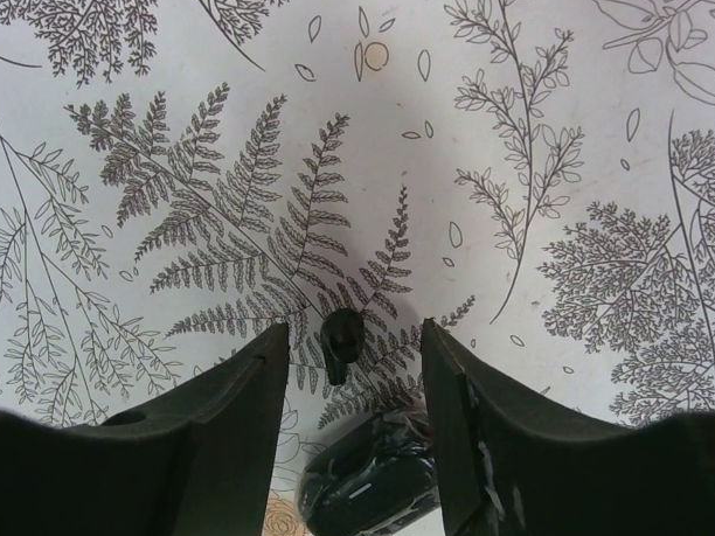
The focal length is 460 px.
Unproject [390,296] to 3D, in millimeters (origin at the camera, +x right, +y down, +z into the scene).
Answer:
(11, 10, 156)

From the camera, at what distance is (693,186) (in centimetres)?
13.5

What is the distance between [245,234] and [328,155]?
3.9 centimetres

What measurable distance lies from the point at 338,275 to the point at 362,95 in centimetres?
5.8

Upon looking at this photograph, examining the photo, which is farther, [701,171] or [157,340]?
[157,340]

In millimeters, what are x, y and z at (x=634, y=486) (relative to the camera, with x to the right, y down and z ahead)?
(24, 19, 39)

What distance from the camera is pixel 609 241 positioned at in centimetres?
14.3

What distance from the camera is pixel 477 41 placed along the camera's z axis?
0.423ft

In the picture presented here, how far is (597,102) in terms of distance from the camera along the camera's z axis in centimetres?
13.1

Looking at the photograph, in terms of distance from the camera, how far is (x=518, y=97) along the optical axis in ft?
0.43

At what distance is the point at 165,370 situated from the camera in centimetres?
17.6

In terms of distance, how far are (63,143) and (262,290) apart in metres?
0.08

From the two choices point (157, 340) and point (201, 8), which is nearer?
point (201, 8)

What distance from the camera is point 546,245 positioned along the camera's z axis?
14.6 centimetres

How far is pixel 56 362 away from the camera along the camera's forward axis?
180mm

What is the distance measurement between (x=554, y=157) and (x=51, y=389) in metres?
0.21
